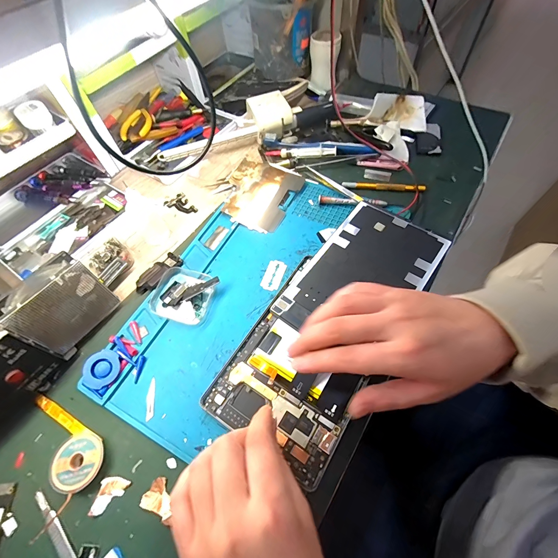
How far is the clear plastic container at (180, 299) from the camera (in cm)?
33.9
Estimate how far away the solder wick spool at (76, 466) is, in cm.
26.0
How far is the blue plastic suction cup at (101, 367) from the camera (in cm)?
29.7
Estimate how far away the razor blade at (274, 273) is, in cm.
35.5
